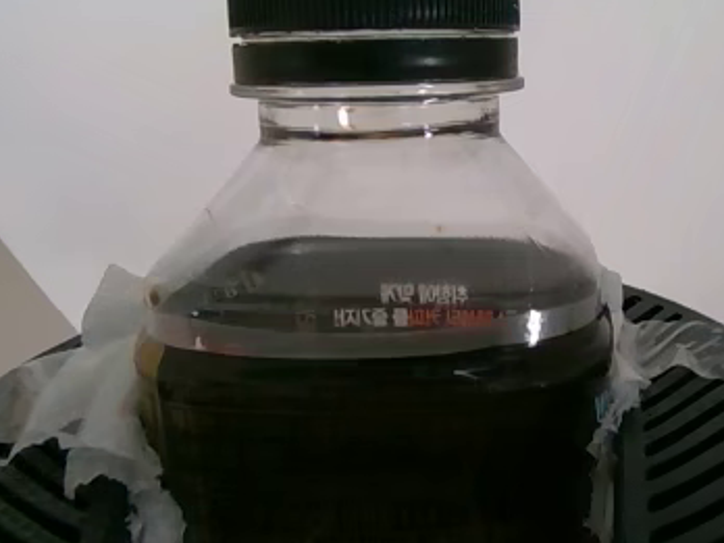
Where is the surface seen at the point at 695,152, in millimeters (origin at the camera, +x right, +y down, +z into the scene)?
(361, -129, 841)

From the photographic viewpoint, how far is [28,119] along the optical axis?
825 millimetres

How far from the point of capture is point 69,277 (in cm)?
105.6

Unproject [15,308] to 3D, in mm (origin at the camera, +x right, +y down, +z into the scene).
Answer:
(-423, 46, 1052)

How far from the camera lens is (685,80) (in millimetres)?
755

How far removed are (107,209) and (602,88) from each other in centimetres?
55.3

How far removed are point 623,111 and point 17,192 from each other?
0.648 meters

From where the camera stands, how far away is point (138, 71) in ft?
2.527

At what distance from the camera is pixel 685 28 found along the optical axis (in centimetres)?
70.3

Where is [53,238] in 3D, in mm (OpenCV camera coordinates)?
(-355, -39, 987)

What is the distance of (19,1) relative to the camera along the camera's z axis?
2.325ft

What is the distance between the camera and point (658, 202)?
2.981 feet

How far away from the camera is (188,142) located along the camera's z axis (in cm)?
84.4

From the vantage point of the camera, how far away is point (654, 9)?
2.260 ft
